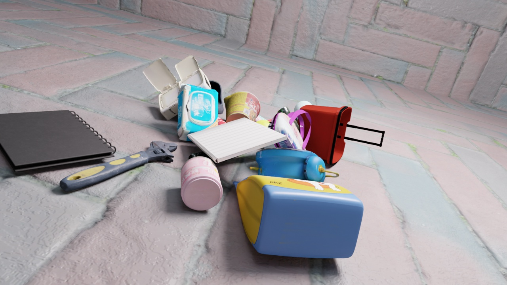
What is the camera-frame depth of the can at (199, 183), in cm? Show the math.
Edge pixels: (201, 156), (201, 210)
Real size across the view ≈ 9.3 cm
Size in the image = 210 - 156 = 54 px
Focal length ≈ 360 px
Depth = focal length · real size / size in the image = 360 · 9.3 / 54 = 62.0 cm
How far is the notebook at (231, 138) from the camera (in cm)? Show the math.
Edge pixels: (187, 135), (286, 139)
Real size across the view ≈ 20.3 cm
Size in the image = √((286 - 187)² + (139 - 135)²) = 99 px
Depth = focal length · real size / size in the image = 360 · 20.3 / 99 = 73.8 cm
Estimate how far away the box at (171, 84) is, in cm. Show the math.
Edge pixels: (159, 108), (207, 76)
Real size across the view ≈ 15.1 cm
Size in the image = √((207 - 159)² + (108 - 76)²) = 58 px
Depth = focal length · real size / size in the image = 360 · 15.1 / 58 = 93.7 cm
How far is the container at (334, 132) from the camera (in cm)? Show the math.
Edge pixels: (310, 135), (384, 135)
Real size across the view ≈ 18.9 cm
Size in the image = 384 - 310 = 74 px
Depth = focal length · real size / size in the image = 360 · 18.9 / 74 = 91.9 cm
